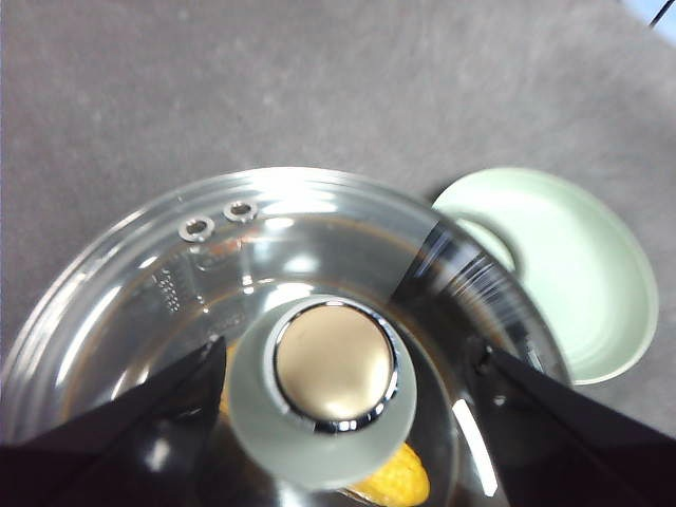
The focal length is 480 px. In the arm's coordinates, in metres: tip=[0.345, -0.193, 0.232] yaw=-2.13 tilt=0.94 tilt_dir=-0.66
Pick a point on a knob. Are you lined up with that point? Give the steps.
Knob: pixel (333, 365)
Going straight down, the gripper lands at: (335, 381)
Offset right in the image ≈ 0.000 m
Offset up in the image ≈ 0.004 m
Image right, in the arm's axes = (cos(yaw), sin(yaw)) = (cos(-2.13), sin(-2.13)) = (-0.531, -0.848)
Image up, in the arm's axes = (-sin(yaw), cos(yaw)) = (0.848, -0.531)
Move = offset right * image right + offset up * image up = 0.000 * (-0.531, -0.848) + 0.004 * (0.848, -0.531) = (0.003, -0.002) m
Goal = tip + move = (0.345, -0.193) + (0.003, -0.002) = (0.348, -0.195) m
Distance to move = sqrt(0.003^2 + (-0.002)^2) = 0.004 m
Lined up (within 0.02 m)? 0.004 < 0.02, so yes
